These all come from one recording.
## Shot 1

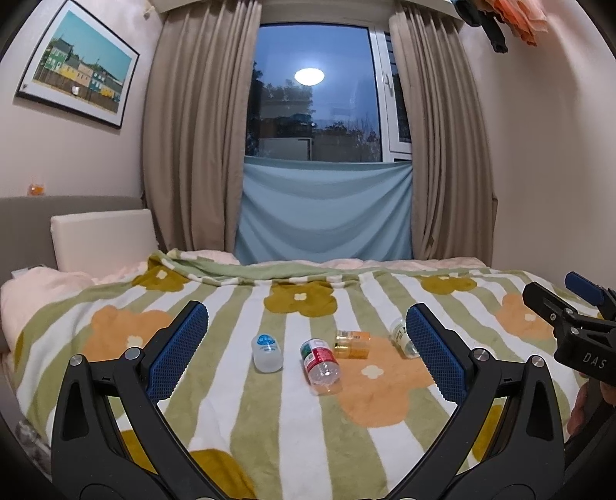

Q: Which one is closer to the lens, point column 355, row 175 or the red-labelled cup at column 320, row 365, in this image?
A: The red-labelled cup at column 320, row 365
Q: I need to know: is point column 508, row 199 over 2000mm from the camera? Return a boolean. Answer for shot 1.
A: False
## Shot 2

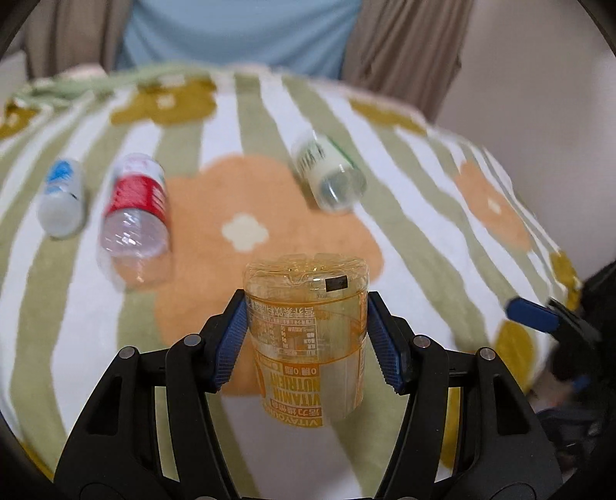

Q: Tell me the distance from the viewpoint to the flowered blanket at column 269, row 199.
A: 291mm
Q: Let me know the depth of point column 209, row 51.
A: 702mm
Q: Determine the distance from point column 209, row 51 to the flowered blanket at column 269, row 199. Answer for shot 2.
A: 922mm
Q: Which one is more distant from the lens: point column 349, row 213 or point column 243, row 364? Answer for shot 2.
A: Point column 349, row 213
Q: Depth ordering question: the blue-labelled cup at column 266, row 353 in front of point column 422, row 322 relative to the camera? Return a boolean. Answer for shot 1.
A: False
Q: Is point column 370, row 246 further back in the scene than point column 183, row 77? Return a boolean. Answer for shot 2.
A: False
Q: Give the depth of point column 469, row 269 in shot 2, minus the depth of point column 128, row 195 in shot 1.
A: -717mm
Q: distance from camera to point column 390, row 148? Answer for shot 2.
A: 451mm
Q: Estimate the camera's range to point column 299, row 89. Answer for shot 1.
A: 1275mm
